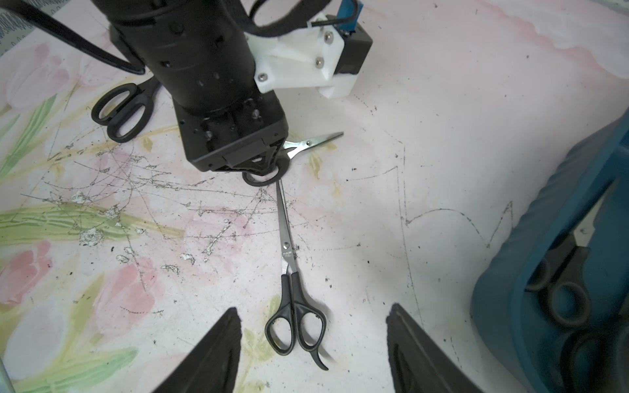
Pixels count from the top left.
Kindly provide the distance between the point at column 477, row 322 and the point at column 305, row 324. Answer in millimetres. Taking depth into account, the point at column 477, row 322 and the point at column 305, row 324 are 141 mm apart.
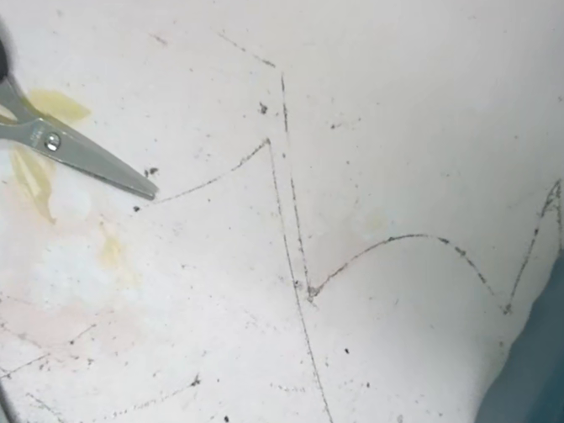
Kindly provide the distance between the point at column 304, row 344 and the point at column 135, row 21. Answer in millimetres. Taking depth into account, the point at column 304, row 344 and the point at column 135, row 21 are 126 mm apart.
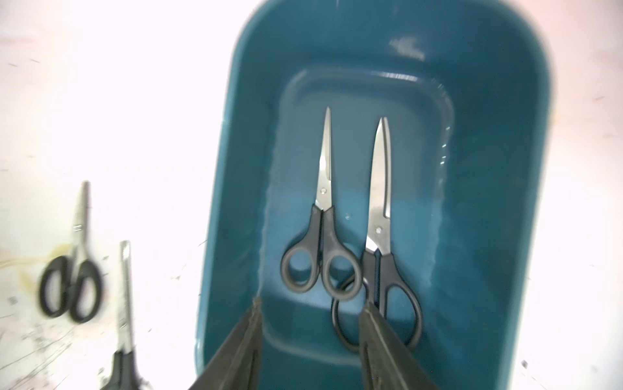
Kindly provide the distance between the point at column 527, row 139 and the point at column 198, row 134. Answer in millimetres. Taking depth into account, the point at column 527, row 139 and the point at column 198, row 134 are 221 mm apart.
